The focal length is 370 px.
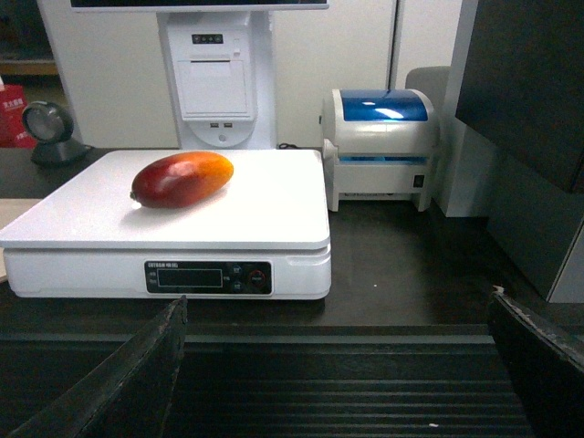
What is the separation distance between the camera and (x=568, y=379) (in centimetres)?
7.2

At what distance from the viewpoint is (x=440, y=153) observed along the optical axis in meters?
0.563

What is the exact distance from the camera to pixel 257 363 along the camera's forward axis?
421mm

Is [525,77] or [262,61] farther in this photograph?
[262,61]

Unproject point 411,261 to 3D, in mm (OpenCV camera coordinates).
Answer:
(151, 45, 491)

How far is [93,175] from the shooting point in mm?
522

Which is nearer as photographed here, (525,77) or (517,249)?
(525,77)

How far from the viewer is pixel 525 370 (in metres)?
0.083

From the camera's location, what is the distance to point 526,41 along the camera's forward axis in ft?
1.135

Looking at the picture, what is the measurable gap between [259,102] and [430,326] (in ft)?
1.513

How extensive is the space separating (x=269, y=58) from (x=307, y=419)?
0.564m

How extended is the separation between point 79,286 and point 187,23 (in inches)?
16.39

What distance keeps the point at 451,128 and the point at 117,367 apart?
1.899 ft

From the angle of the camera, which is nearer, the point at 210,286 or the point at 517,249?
the point at 210,286

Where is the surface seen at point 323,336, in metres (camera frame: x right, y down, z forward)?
(0.027, 0.117, 0.394)

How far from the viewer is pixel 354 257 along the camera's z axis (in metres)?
0.502

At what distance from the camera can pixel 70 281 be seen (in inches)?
15.40
